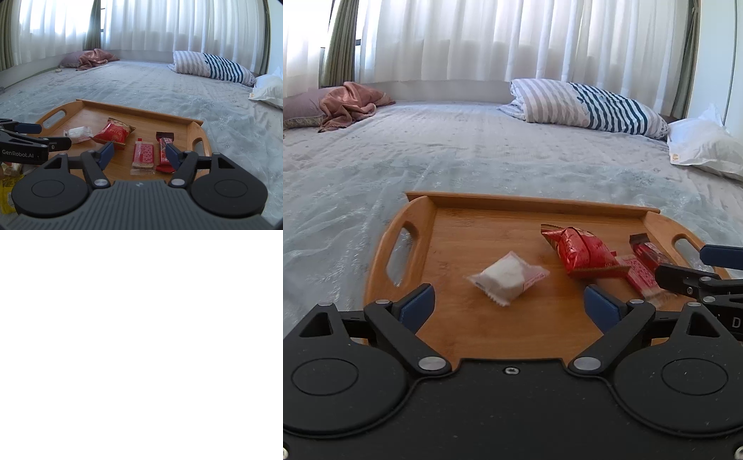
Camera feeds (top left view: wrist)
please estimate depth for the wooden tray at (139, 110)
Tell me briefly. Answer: It's about 34.8 centimeters away.
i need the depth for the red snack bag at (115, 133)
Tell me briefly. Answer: Around 22.6 centimeters.
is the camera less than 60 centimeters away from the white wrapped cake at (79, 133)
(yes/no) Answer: Yes.
